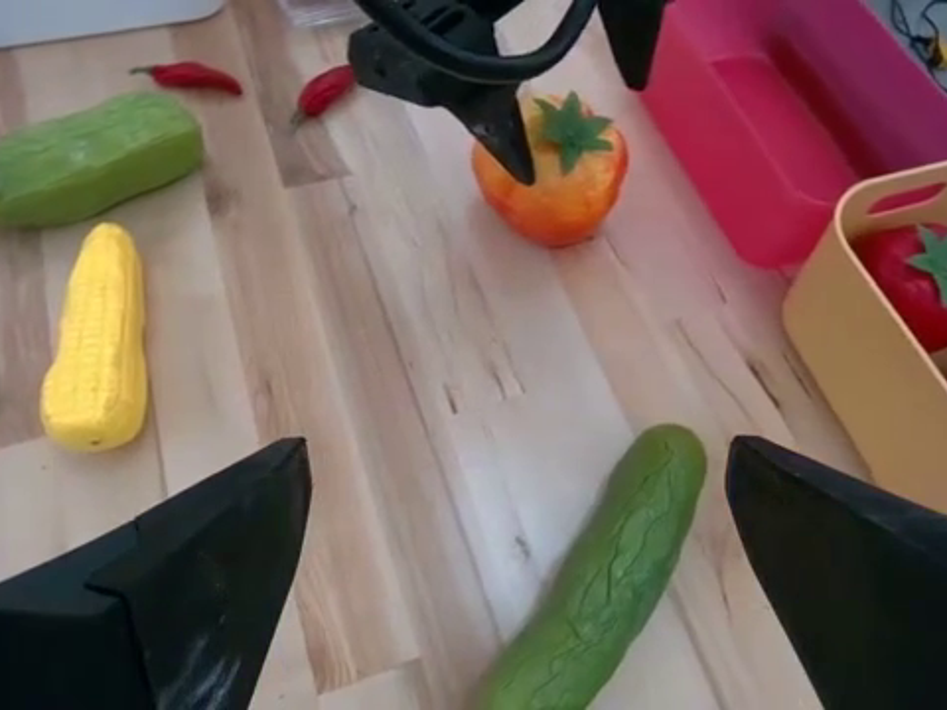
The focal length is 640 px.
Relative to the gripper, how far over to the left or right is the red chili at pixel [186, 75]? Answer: 181 mm to the left
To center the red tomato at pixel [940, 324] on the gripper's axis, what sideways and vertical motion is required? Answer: 216 mm to the right, then 34 mm down
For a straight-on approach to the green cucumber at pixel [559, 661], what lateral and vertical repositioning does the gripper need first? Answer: 25 mm to the right, then 130 mm down
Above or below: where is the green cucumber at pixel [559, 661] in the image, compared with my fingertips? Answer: below
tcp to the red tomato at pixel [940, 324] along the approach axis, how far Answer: about 191 mm
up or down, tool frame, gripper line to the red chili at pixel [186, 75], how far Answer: 83 mm up
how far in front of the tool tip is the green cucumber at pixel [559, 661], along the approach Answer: about 84 mm
